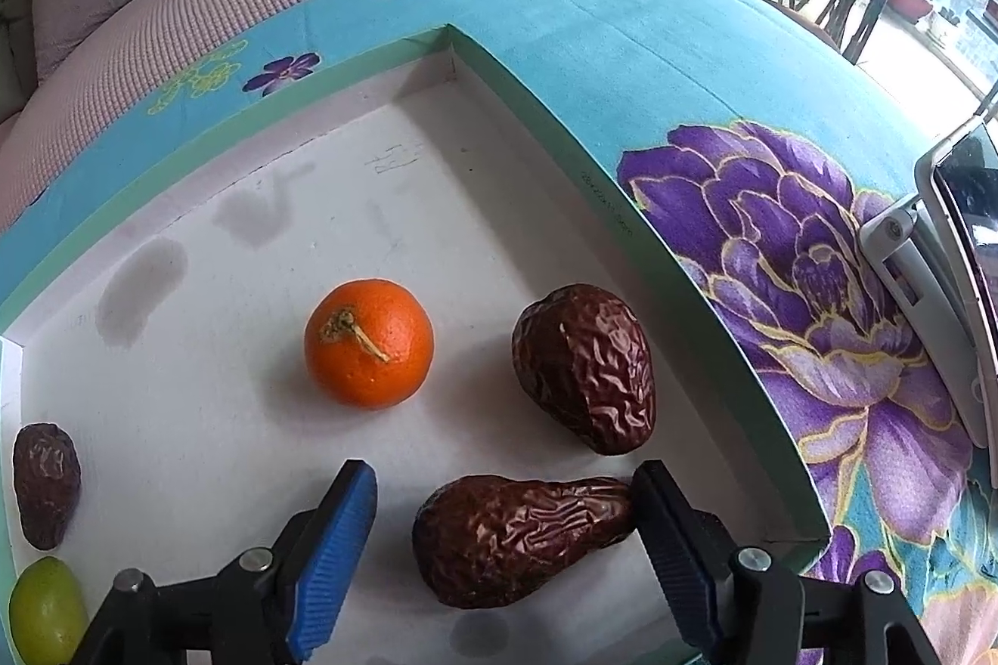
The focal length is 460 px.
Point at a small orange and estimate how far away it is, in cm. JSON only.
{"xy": [370, 342], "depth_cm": 11.0}
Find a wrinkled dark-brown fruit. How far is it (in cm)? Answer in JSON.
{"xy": [488, 536], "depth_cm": 9.3}
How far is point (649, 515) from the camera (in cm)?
9.8
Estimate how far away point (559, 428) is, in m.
0.130
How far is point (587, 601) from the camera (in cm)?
11.2
